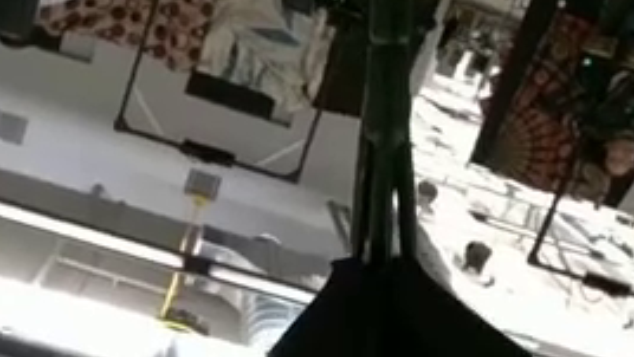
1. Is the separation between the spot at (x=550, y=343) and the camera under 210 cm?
no
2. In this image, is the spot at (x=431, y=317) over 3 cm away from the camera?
yes
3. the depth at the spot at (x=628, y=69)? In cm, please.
Looks like 323.0 cm.
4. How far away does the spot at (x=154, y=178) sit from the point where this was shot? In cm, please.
I'd estimate 383.9 cm.
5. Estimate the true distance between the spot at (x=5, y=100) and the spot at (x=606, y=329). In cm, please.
Somewhere around 344.2 cm.
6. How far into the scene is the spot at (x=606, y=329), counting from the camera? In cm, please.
Roughly 433.8 cm.
